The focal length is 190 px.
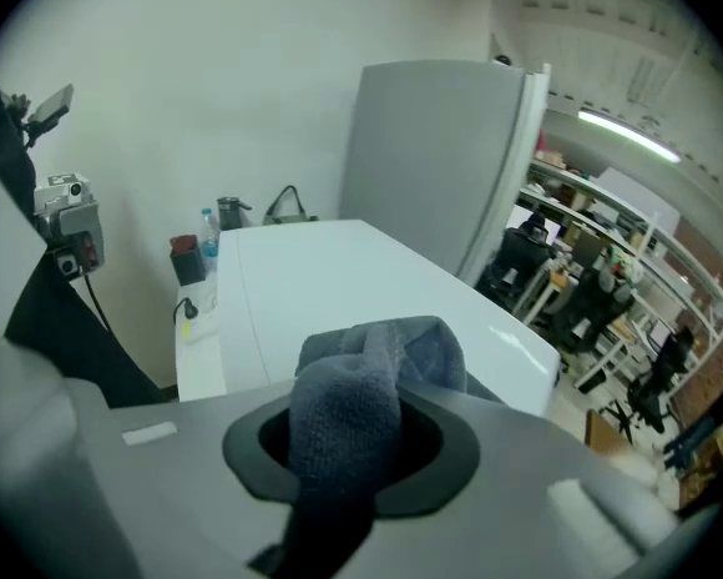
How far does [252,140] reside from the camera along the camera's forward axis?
1.517ft

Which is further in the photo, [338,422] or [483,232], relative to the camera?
[483,232]

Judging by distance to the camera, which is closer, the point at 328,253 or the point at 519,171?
the point at 328,253

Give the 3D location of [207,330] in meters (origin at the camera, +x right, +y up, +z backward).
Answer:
(-0.372, -0.101, -0.377)

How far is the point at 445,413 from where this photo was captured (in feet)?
0.21

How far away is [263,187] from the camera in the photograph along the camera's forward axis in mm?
579

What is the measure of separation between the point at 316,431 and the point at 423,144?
0.62 meters

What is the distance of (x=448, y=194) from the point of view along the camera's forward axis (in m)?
0.45

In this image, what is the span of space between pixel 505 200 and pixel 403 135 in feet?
1.12

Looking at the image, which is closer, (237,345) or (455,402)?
(455,402)

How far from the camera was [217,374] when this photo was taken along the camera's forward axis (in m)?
0.33

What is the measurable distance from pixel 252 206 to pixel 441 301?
702 mm

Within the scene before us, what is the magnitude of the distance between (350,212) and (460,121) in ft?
1.59

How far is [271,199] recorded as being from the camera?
2.036ft

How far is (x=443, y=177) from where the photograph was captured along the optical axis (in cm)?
44.1

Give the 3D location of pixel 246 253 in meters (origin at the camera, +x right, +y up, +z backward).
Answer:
(-0.157, 0.048, -0.230)

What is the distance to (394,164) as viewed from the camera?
20.22 inches
